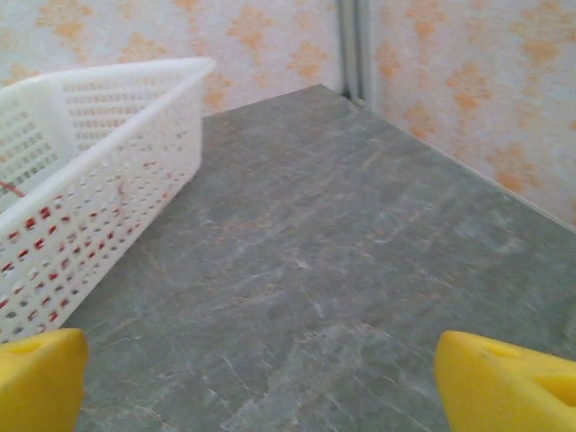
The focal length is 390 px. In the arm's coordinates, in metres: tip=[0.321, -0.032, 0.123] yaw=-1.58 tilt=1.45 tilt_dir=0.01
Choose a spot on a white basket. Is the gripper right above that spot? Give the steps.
White basket: at (12, 280)
Going straight down, the gripper lands: below the picture
Error right in the picture ~ -0.140 m
Error up in the picture ~ 0.089 m
Picture right, in the arm's axes = (cos(yaw), sin(yaw)) = (cos(-1.58), sin(-1.58)) = (-0.009, -1.000)
Picture up, in the arm's axes = (-sin(yaw), cos(yaw)) = (1.000, -0.009)
Move = error right * picture right + error up * picture up = -0.140 * (-0.009, -1.000) + 0.089 * (1.000, -0.009) = (0.090, 0.139) m
New position = tip + move = (0.321, -0.032) + (0.090, 0.139) = (0.411, 0.107) m
Length of the move = sqrt(0.090**2 + 0.139**2) = 0.166 m
Lined up (within 0.02 m)? 0.166 >= 0.02, so no
